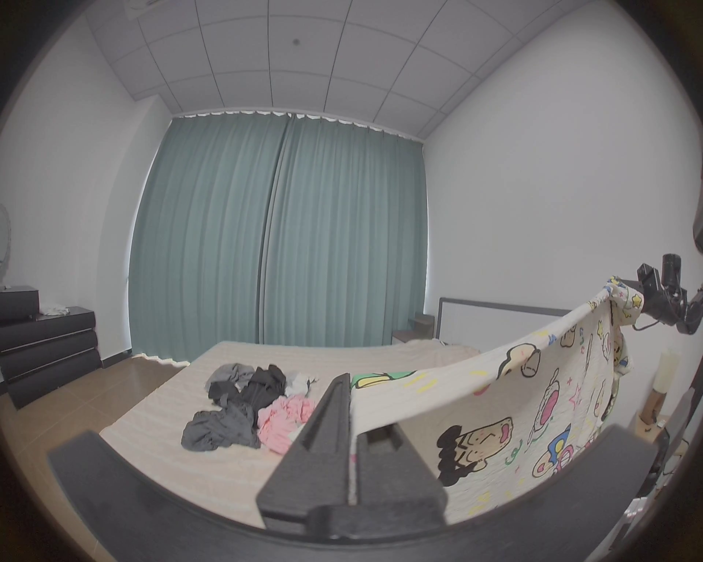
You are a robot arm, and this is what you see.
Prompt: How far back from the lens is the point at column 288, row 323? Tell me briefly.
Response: That's 171 centimeters.

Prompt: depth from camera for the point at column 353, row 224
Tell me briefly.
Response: Maybe 188 centimeters.

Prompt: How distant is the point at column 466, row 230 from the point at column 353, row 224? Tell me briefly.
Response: About 107 centimeters.

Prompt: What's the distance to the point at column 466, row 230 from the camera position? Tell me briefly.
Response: 150 centimeters from the camera.

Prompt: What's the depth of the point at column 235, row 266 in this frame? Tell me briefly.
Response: About 160 centimeters.

